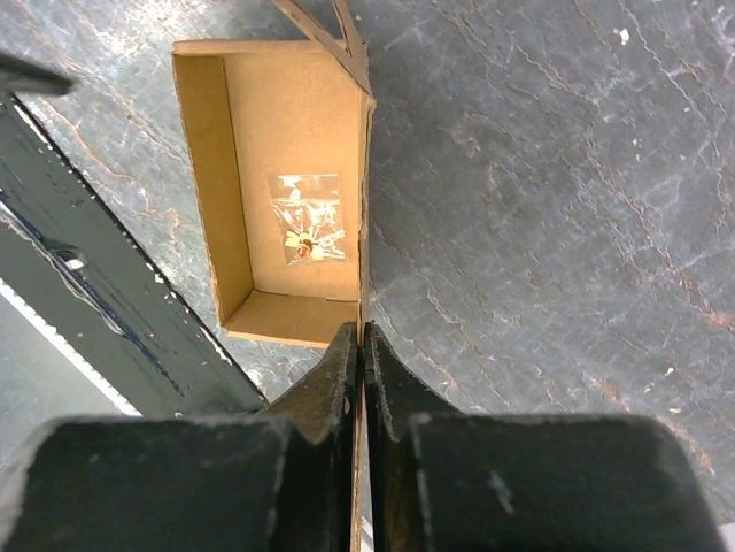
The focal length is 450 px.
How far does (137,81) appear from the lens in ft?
0.93

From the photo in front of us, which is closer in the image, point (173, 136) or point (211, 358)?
point (173, 136)

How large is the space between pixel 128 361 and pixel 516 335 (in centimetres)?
33.0

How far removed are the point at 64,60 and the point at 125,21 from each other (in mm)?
49

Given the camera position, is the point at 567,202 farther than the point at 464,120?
Yes

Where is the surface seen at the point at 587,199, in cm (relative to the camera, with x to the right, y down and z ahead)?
(15.2, -5.3, 30.6)

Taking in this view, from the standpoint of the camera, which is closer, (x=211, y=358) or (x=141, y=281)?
(x=141, y=281)

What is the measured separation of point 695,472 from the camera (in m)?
0.43

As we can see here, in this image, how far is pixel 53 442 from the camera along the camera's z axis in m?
0.03

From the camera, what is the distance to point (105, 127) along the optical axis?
29.7 cm

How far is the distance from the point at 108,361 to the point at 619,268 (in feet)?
1.39

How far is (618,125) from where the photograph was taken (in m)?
0.28

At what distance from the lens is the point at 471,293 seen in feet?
1.13

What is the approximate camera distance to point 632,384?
380 mm

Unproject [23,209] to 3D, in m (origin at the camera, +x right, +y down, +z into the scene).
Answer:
(-0.251, -0.049, 0.326)

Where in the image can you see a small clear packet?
[308, 216]

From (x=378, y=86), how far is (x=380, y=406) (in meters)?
0.24

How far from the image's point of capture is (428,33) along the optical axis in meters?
0.26
